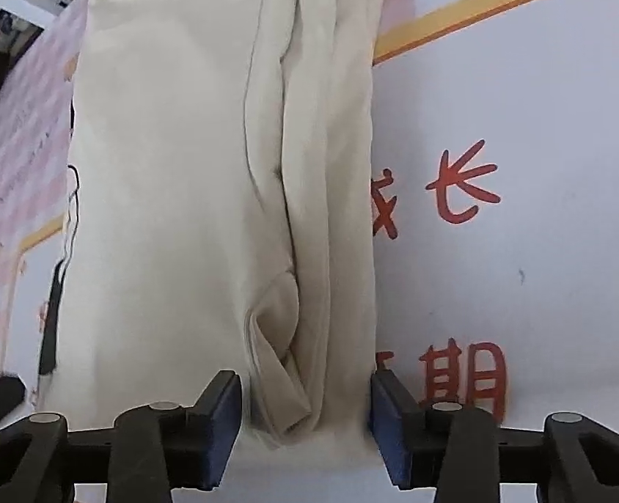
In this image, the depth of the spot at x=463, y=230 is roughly 6.5 inches.
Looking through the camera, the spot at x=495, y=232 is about 6.2 inches away.
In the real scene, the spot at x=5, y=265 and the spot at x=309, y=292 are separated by 16.5 inches, point to point.
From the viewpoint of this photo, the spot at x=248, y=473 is 7.6 inches away.
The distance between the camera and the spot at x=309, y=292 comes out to 6.1 inches.
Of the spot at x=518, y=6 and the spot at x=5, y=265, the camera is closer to the spot at x=518, y=6.
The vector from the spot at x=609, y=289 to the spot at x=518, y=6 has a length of 4.2 inches.
